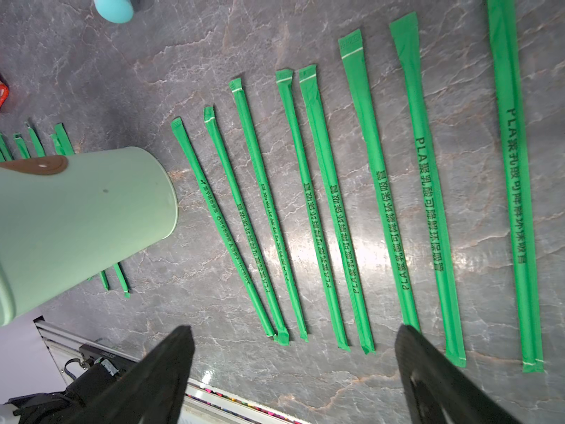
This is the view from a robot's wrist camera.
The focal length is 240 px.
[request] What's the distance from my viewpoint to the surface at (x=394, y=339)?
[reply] 0.206 m
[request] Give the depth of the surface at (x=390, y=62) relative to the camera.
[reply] 0.144 m
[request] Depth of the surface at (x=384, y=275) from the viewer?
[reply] 0.191 m
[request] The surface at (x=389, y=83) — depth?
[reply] 0.148 m
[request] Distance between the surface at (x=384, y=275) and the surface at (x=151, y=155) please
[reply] 0.256 m
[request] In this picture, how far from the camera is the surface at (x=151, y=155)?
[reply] 0.259 m
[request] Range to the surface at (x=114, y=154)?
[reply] 0.240 m
